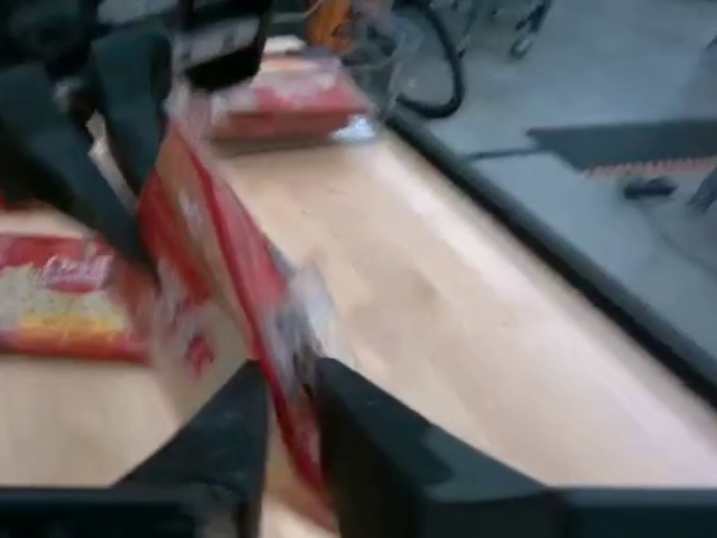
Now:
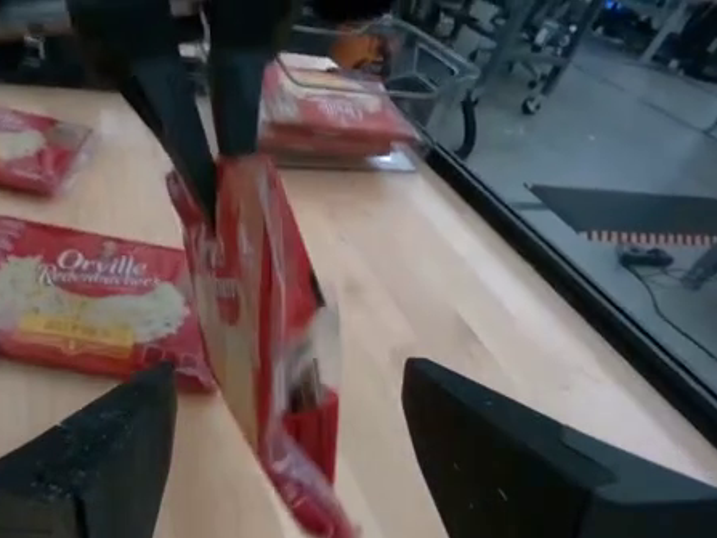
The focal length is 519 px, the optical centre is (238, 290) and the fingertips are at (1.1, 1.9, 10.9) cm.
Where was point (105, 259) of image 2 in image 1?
[87, 259]
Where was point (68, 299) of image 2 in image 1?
[58, 298]
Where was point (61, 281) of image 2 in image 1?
[51, 283]
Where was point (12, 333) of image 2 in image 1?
[13, 332]
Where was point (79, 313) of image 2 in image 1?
[69, 309]
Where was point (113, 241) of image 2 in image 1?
[93, 243]
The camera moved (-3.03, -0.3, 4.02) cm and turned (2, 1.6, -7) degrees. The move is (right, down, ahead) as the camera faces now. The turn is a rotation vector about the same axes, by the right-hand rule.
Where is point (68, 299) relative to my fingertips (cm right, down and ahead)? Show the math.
Same point in image 1: (58, 298)
Lens distortion: small
Corrected for the turn = (58, 298) rotated by (-2, -1.6, 7) degrees = (41, 293)
Parallax in x = 41 - 68 = -27 px
Pixels from centre = 41 - 238 = -197 px
Depth = (focal length * move right - pixels from centre * move ahead) / parallax = (519 * (-3.03) - (-197) * 4.02) / (-27) = (-1572.57 - (-791.94)) / (-27) = -780.63 / (-27) = 28.9 cm
Right of the camera = (x - centre x) * depth / focal length = (68 - 238) * 28.9 / 519 = -9.5 cm
Down from the camera = (y - centre y) * depth / focal length = (299 - 290) * 28.9 / 519 = 0.5 cm
Offset = (right, down, depth) - fingertips = (-9.5, 0.5, 28.9) - (1.1, 1.9, 10.9) = (-10.6, -1.4, 18.0) cm
Between the fingers? no
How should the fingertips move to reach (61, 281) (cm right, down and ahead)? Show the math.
Same point in image 1: (51, 283)
Lens distortion: small
Corrected for the turn = (51, 283) rotated by (-2, -1.6, 7) degrees = (36, 277)
Parallax in x = 36 - 61 = -25 px
Pixels from centre = 36 - 238 = -202 px
Depth = (focal length * move right - pixels from centre * move ahead) / parallax = (519 * (-3.03) - (-202) * 4.02) / (-25) = (-1572.57 - (-812.04)) / (-25) = -760.53 / (-25) = 30.4 cm
Right of the camera = (x - centre x) * depth / focal length = (61 - 238) * 30.4 / 519 = -10.4 cm
Down from the camera = (y - centre y) * depth / focal length = (281 - 290) * 30.4 / 519 = -0.5 cm
Offset = (right, down, depth) - fingertips = (-10.4, -0.5, 30.4) - (1.1, 1.9, 10.9) = (-11.5, -2.4, 19.5) cm
Between the fingers? no
